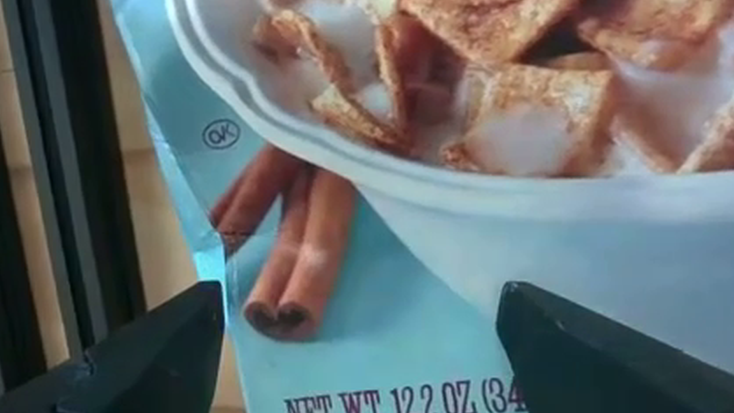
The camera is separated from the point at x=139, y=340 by 3.0 inches.
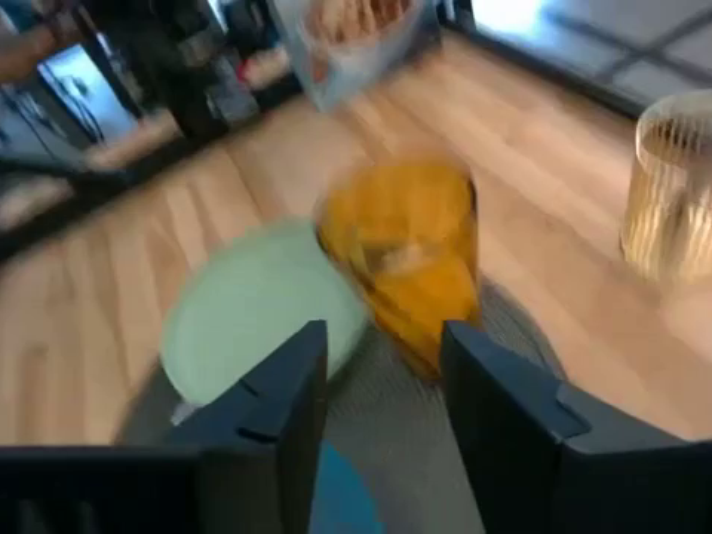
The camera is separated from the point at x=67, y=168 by 25.2 inches.
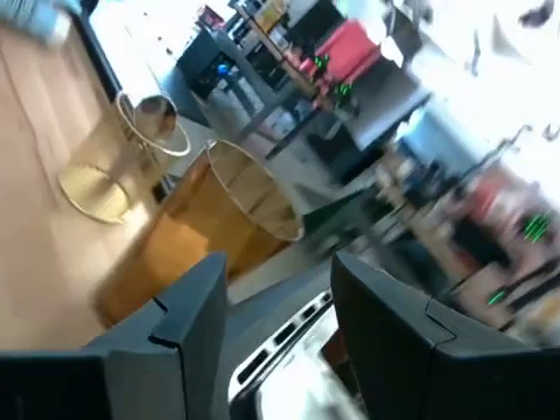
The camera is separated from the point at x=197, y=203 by 9.4 inches.
